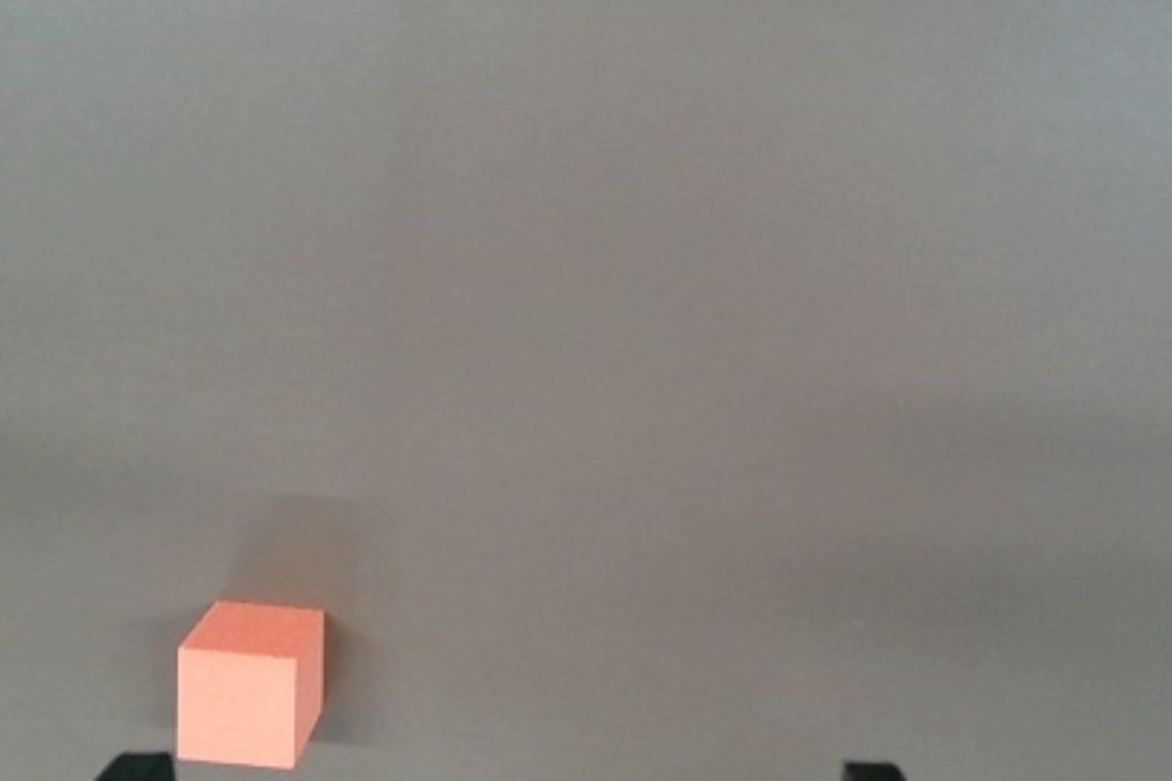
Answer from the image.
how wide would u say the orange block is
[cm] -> 7.2 cm.
